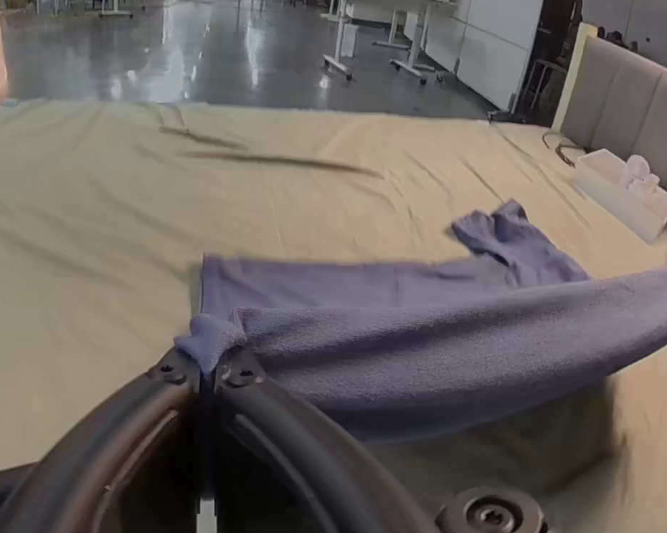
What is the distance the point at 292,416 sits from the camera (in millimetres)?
81

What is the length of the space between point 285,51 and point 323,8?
9.880ft

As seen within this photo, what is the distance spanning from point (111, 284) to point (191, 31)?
4.272 metres

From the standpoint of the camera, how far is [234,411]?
3.31 inches

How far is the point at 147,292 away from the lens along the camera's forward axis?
450 millimetres

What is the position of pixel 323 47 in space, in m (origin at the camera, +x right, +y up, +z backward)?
(-0.021, 2.206, -3.759)

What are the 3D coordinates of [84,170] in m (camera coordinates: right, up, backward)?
(-0.432, 0.157, -0.602)

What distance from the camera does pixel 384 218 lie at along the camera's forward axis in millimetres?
681

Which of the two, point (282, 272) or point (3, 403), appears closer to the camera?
point (3, 403)

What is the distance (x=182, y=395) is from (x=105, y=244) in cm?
48.6

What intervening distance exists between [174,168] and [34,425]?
0.502 m

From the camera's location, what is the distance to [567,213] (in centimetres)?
83.1

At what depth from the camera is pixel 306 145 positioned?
0.836 m

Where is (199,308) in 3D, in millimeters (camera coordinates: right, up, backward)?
(-151, -52, -453)

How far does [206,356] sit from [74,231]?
0.506 m

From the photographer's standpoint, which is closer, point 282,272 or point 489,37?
point 282,272

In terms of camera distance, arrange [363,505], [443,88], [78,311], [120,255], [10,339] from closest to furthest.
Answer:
[363,505]
[10,339]
[78,311]
[120,255]
[443,88]

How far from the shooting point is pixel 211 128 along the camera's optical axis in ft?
2.699

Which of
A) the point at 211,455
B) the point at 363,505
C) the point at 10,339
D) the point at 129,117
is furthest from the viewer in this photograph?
the point at 129,117

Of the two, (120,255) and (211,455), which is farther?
(120,255)

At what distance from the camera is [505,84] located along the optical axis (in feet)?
9.366

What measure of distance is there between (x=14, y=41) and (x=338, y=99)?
3.535m

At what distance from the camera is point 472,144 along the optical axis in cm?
102.6
